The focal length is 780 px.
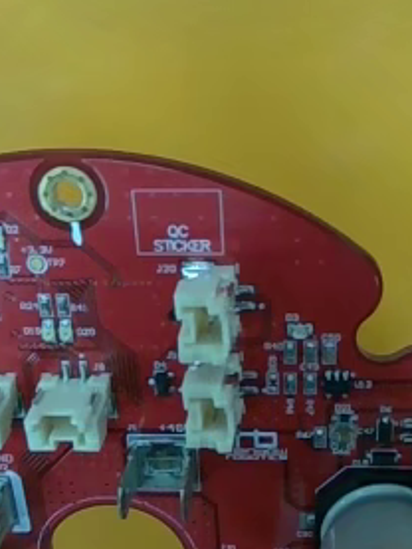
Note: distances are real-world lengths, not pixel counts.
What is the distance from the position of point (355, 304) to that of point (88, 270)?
3.1 cm

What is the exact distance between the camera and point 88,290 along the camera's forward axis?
93 millimetres

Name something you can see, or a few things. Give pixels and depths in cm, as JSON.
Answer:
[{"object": "round red circuit board", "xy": [125, 373], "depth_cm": 9.7}]

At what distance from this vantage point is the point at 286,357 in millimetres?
94

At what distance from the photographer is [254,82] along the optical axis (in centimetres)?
12.5

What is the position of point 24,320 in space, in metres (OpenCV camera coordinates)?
(-0.021, 0.006, 0.095)

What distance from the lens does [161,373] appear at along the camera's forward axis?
0.315 feet

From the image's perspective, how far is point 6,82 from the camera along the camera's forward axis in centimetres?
12.8

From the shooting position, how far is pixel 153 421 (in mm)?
99

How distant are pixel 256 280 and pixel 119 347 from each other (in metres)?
0.019

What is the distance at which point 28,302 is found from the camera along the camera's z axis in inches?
3.72

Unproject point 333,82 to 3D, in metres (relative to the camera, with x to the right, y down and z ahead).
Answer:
(0.020, -0.031, 0.123)

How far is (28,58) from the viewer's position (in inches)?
4.98
